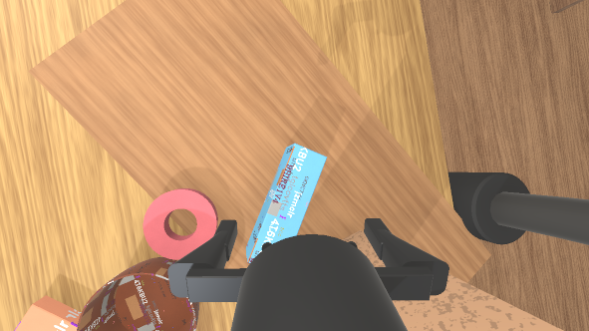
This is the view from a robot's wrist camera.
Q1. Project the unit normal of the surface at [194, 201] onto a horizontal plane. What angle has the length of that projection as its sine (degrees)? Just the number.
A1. 0

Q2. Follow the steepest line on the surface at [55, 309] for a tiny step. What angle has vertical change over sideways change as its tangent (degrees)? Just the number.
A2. 88

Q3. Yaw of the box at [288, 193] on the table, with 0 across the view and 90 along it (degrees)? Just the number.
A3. 68

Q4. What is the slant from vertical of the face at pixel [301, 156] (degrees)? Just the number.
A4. 90

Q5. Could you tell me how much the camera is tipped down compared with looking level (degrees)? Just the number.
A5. 78

